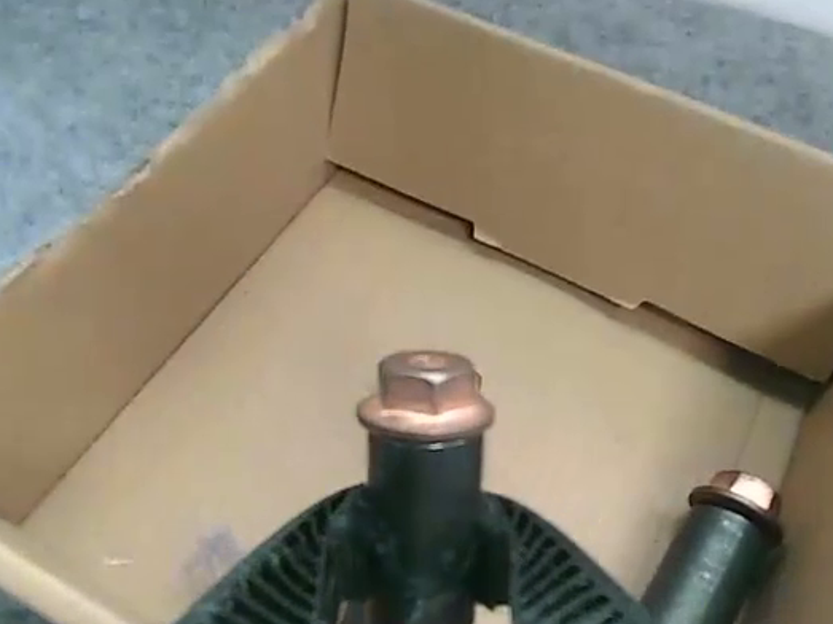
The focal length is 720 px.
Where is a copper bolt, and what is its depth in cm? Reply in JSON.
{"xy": [430, 398], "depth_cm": 9.9}
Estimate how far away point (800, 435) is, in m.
0.180
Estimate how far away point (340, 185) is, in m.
0.212
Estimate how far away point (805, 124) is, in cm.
24.3
